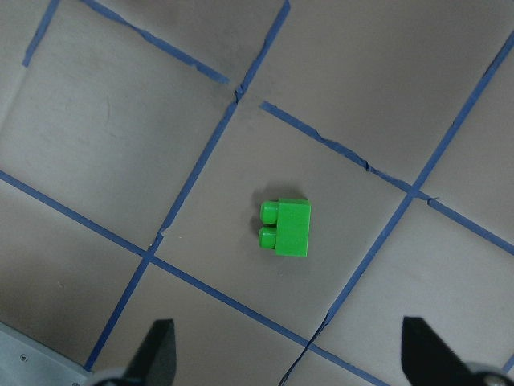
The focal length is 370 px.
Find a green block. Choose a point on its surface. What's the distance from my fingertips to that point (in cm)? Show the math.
Where the fingertips would meet: at (286, 327), depth: about 16.0 cm
Green block: at (286, 216), depth: about 42.7 cm
Ahead = object depth - fingertip depth = 42.7 - 16.0 = 26.7 cm
Right of the fingertips: about 2.0 cm
Down from the fingertips: about -3.1 cm
Total distance = sqrt(ahead^2 + right^2 + down^2) = sqrt(26.7^2 + 2.0^2 + (-3.1)^2) = 27.0 cm
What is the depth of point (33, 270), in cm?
49.1
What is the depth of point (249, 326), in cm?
48.9
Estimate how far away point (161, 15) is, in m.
0.425
